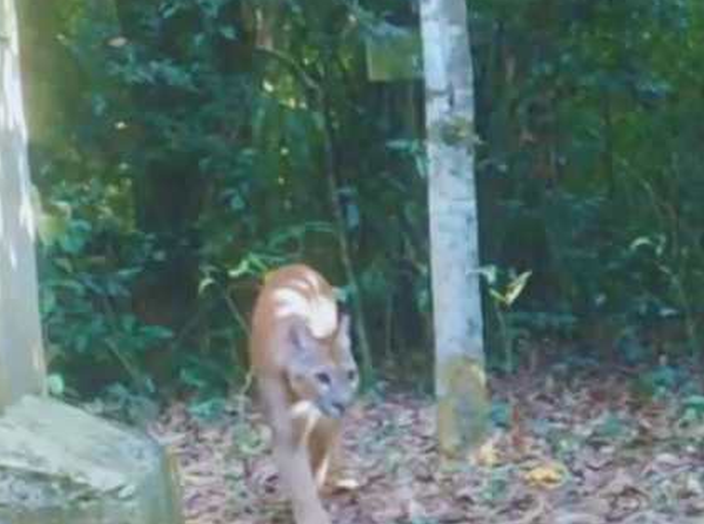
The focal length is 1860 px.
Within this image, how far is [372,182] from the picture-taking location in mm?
5296

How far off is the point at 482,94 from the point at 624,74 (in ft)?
1.39

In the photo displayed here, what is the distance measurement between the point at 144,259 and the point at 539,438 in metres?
1.19

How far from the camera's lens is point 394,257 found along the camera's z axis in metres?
5.28

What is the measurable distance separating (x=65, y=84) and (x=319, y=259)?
84cm

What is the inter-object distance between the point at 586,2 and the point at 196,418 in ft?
5.40

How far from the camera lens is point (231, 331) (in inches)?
205

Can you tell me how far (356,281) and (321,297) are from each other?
0.18 metres

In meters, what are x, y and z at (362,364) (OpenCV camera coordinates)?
(0.03, 0.29, 5.25)

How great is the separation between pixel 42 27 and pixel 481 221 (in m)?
1.36

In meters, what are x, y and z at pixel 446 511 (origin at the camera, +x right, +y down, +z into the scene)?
(0.24, 0.63, 4.71)

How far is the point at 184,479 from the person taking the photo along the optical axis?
4.80 meters

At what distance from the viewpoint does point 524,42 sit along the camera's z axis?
537cm

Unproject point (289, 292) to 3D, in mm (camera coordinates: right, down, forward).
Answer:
(-172, 85, 5122)

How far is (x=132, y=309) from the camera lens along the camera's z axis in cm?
511

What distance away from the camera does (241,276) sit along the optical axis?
5.14 metres

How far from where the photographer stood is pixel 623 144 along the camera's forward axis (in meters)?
5.26

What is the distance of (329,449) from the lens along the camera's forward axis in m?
5.13
